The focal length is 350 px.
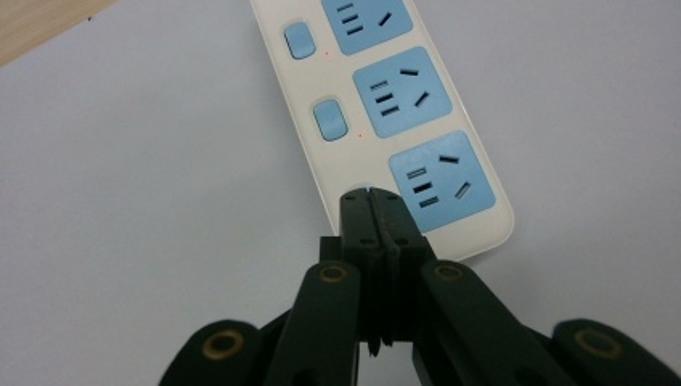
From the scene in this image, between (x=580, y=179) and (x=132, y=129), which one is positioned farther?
(x=132, y=129)

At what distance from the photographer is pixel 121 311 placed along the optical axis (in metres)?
0.178

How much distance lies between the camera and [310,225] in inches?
6.89

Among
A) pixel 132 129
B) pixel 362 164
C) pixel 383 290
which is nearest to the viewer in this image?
pixel 383 290

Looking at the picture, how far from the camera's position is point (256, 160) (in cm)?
18.5

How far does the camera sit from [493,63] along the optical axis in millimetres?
180

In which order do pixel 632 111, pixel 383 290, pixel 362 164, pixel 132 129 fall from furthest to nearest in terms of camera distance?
pixel 132 129
pixel 632 111
pixel 362 164
pixel 383 290

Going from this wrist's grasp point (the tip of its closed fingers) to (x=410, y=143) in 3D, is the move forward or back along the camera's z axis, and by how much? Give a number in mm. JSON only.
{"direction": "forward", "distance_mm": 33}

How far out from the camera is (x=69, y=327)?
0.179 meters

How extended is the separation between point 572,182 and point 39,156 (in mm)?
287

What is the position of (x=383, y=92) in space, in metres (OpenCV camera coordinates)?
(0.018, -0.044, 0.151)

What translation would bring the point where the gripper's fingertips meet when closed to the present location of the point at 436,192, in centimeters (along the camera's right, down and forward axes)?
(2.9, -0.8, 2.8)

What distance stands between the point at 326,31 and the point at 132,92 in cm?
12.2

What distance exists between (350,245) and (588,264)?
0.448 ft

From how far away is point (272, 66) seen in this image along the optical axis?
0.635ft

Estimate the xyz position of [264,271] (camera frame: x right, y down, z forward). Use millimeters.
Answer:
(-38, 39, 173)

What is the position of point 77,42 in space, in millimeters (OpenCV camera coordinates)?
(-161, -92, 212)

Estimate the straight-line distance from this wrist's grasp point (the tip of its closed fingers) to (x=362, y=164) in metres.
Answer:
0.039

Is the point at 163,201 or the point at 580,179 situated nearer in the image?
the point at 580,179

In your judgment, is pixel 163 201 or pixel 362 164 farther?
pixel 163 201

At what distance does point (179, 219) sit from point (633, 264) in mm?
220

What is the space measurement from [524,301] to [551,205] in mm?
47

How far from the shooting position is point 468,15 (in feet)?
0.613

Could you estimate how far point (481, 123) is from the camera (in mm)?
175

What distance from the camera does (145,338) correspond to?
174 millimetres

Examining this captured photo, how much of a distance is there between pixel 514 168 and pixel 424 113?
0.058 m

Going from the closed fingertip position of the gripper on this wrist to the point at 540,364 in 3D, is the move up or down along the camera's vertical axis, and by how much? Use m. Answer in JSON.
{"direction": "down", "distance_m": 0.017}
